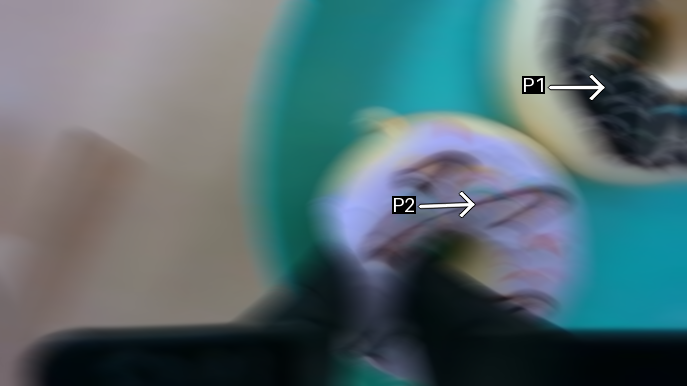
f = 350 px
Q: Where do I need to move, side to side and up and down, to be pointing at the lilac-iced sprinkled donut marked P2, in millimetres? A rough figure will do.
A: 22 mm to the right and 24 mm up
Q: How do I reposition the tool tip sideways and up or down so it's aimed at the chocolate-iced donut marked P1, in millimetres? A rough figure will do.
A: 60 mm to the right and 51 mm up
